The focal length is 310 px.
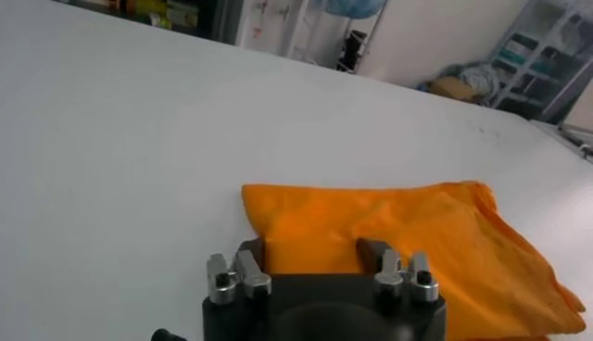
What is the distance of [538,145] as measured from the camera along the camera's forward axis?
714mm

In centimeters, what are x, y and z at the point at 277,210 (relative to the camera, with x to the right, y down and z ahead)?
(-1.9, 3.2, 26.1)

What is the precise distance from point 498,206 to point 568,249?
0.093m

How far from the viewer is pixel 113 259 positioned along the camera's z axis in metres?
0.185

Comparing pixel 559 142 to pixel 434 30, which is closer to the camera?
pixel 559 142

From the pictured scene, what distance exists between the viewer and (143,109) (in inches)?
12.24

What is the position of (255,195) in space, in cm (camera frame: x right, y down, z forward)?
(-3.7, 1.8, 25.7)

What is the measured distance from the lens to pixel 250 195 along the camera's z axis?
256mm

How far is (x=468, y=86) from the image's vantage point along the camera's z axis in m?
2.294

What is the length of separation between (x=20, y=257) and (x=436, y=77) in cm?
271.6

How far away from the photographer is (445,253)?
0.274m

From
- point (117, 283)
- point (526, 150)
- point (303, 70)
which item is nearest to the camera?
point (117, 283)

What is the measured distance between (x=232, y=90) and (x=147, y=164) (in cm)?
18.6

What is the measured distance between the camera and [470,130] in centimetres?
62.4

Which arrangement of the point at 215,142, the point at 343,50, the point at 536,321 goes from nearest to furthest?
the point at 536,321, the point at 215,142, the point at 343,50

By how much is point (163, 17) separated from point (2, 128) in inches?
58.08

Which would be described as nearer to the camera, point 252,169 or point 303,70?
point 252,169

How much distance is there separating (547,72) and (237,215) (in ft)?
10.390

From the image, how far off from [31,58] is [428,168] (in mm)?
485

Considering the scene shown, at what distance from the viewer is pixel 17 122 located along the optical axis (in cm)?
24.2

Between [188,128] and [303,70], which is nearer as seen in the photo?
[188,128]

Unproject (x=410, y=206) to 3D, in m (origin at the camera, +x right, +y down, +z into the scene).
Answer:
(0.111, 0.033, 0.304)

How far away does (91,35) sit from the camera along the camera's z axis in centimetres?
39.4
